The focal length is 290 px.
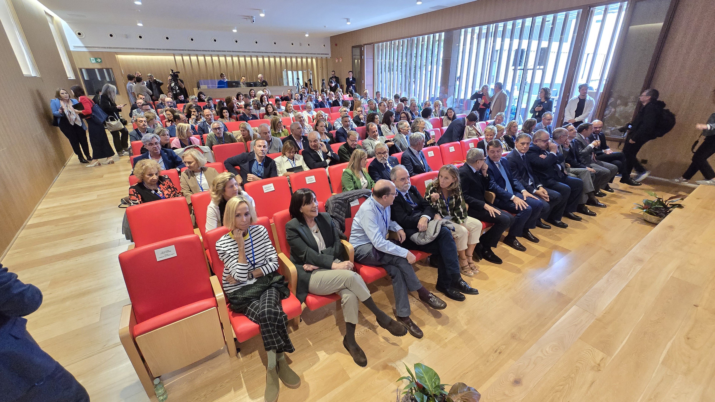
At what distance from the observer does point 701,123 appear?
16.0 ft

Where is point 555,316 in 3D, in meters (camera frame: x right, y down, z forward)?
(1.68, 0.98, 2.41)

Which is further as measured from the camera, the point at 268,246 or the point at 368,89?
the point at 368,89

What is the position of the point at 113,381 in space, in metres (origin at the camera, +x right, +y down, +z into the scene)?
(-1.66, 1.23, 1.94)

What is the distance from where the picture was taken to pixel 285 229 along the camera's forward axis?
226 centimetres

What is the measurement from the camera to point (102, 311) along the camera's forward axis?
2510mm

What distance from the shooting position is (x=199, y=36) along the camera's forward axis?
45.0ft

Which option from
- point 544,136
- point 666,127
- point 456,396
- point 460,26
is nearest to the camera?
point 456,396

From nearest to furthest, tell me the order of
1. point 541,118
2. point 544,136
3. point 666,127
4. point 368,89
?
point 544,136, point 666,127, point 541,118, point 368,89

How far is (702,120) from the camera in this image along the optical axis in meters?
4.89

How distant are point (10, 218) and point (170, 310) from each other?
3677 mm

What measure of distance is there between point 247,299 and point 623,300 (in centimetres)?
240

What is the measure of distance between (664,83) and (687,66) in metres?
0.33

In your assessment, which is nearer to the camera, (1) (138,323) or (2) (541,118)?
(1) (138,323)

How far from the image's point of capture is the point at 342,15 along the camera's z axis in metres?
9.73

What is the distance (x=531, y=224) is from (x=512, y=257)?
1.99 feet

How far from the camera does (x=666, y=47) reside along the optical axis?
506 cm

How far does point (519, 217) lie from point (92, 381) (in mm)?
4079

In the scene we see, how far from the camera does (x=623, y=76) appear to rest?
18.4ft

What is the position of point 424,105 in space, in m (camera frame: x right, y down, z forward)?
(1.69, -2.41, 7.14)

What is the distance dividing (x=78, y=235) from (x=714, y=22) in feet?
32.6

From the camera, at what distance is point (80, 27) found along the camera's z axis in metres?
11.3

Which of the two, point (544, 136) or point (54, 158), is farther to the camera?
point (54, 158)
